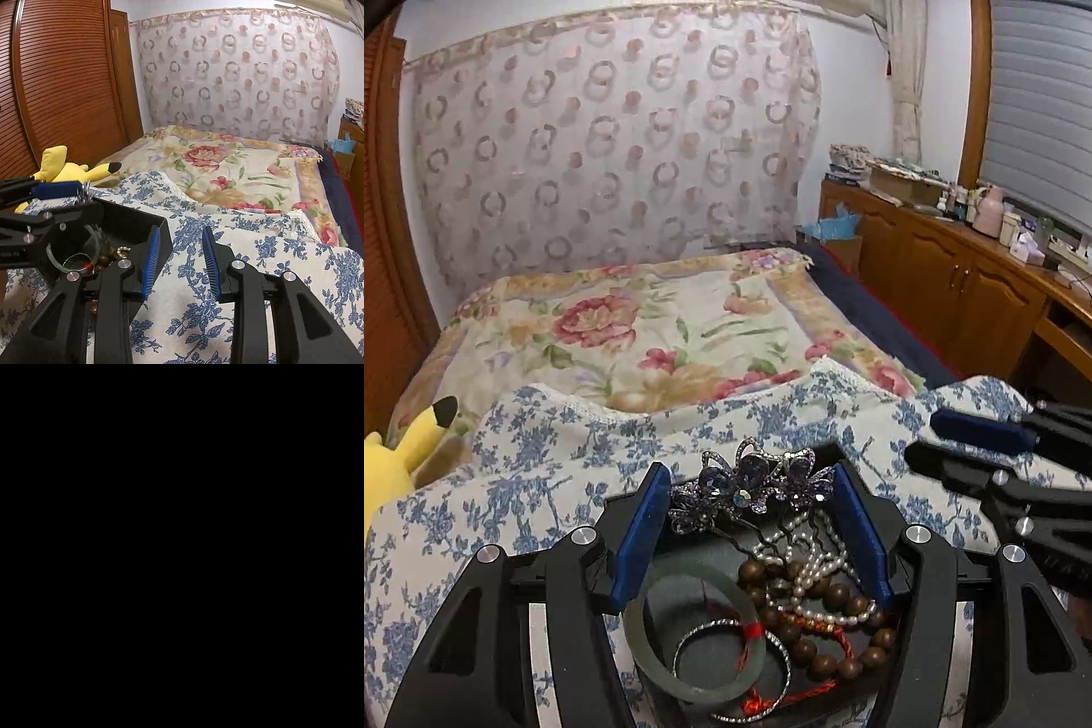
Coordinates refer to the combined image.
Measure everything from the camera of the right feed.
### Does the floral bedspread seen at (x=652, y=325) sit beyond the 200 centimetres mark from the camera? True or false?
False

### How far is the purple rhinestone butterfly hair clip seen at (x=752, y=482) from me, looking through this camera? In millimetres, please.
118

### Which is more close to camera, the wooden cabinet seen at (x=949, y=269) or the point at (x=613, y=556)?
point at (x=613, y=556)

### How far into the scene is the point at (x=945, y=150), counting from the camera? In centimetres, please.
136.0

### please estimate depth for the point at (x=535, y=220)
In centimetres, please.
155.9

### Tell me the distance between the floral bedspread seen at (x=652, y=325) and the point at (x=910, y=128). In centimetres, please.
183.2

